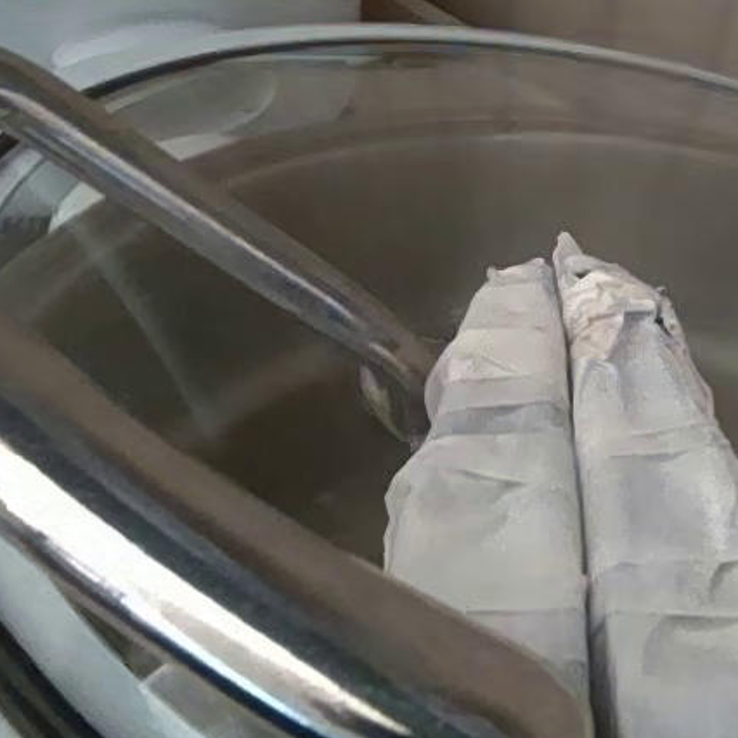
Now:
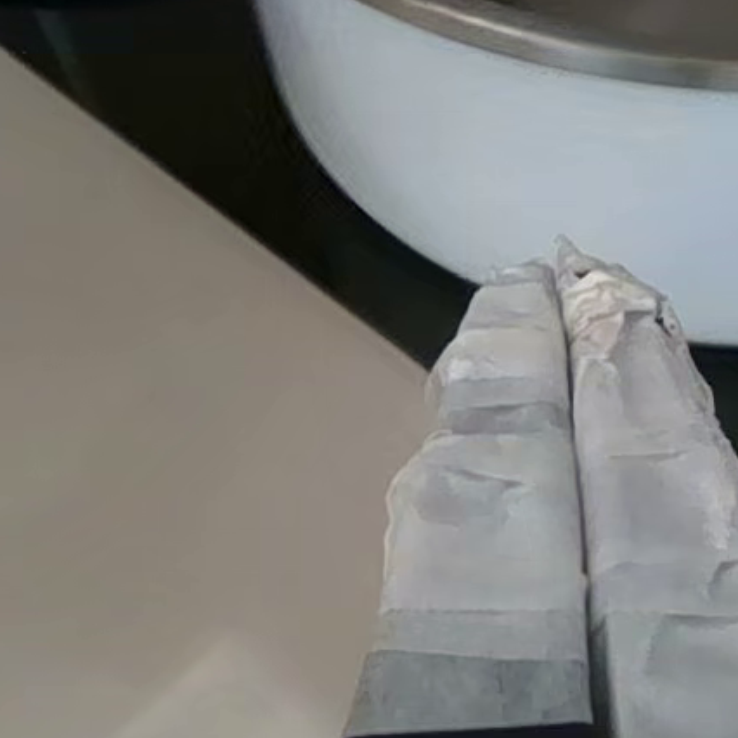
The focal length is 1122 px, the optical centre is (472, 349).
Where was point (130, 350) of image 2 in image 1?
out of view
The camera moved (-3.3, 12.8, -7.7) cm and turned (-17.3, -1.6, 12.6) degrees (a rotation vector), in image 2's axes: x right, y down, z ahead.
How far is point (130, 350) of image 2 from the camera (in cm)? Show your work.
In image 1: out of view, so can't triangulate
Depth: about 33.3 cm
